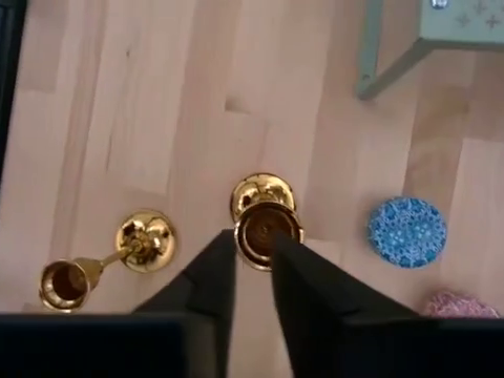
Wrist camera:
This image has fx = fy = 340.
Operator: If the blue patterned disc at x=406, y=224 is the target, is a leftward correction in the camera view the wrong move?
Robot: yes
Operator: To slide the blue patterned disc at x=406, y=224 away from the centre of the photo, which side of it should I push, left or right?
Robot: left
Operator: To back off from the round pink patterned disc at x=450, y=305, should the gripper head right or left in the camera's view?
Robot: left
